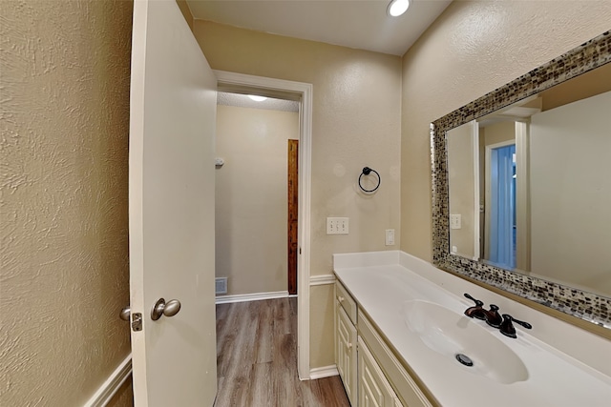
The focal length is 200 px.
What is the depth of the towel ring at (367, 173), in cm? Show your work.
Edge pixels: (368, 166), (368, 194)
True size: about 20.5 cm
Size in pixels = 194 - 166 = 28 px
Depth = focal length * true size / size in pixels = 200 * 20.5 / 28 = 146.4 cm
